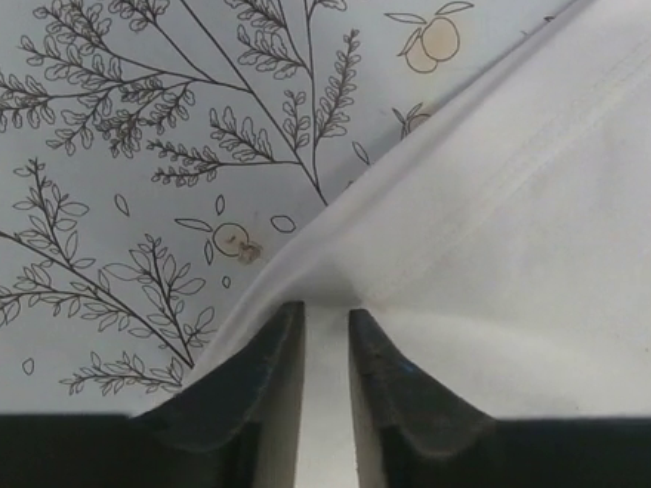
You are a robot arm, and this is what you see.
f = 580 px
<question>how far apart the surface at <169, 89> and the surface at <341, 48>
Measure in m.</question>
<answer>about 0.041 m</answer>
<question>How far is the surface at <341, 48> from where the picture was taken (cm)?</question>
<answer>about 13.3 cm</answer>
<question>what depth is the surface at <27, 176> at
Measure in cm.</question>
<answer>about 13.9 cm</answer>
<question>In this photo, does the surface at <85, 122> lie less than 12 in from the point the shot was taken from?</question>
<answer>yes</answer>
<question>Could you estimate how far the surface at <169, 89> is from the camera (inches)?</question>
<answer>about 5.3 in</answer>
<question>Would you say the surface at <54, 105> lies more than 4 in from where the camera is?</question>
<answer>yes</answer>
